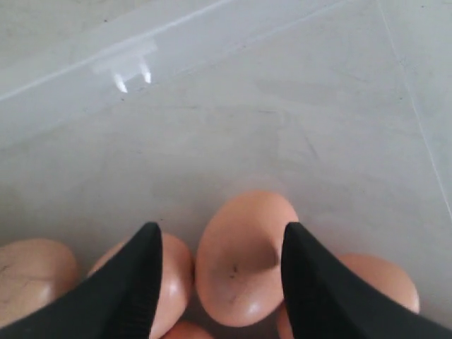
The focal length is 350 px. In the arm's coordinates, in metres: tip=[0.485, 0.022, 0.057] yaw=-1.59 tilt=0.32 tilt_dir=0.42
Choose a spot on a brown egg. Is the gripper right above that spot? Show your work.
Brown egg: pixel (239, 289)
Going straight down, the gripper lands at: (227, 237)
Gap right in the picture ≈ 0.004 m
Gap up in the picture ≈ -0.018 m
Picture right, in the arm's axes = (cos(yaw), sin(yaw)) = (cos(-1.59), sin(-1.59)) = (-0.019, -1.000)
Picture up, in the arm's axes = (-sin(yaw), cos(yaw)) = (1.000, -0.019)
Move = gap right × picture right + gap up × picture up = 0.004 × (-0.019, -1.000) + (-0.018) × (1.000, -0.019) = (-0.018, -0.004) m
Goal = tip + move = (0.485, 0.022) + (-0.018, -0.004) = (0.467, 0.018) m
Distance to move = √((-0.018)² + (-0.004)²) = 0.018 m
Lined up (within 0.02 m)? 0.018 < 0.02, so yes
